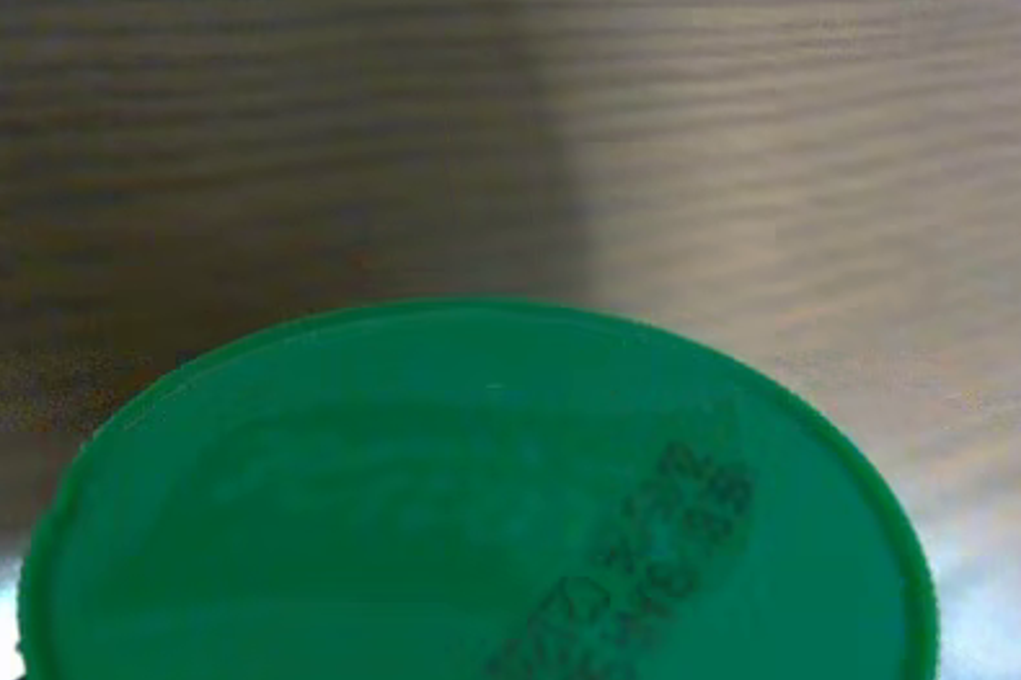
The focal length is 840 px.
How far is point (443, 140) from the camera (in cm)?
11.6
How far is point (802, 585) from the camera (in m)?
0.067
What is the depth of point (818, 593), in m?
0.067
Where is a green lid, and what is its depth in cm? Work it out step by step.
Position in the image: (476, 570)
Endpoints: (27, 562), (924, 562)
Size in pixels = 924 - 27 = 897 px
True size: about 7.3 cm
Depth = focal length * true size / size in pixels = 840 * 7.3 / 897 = 6.8 cm
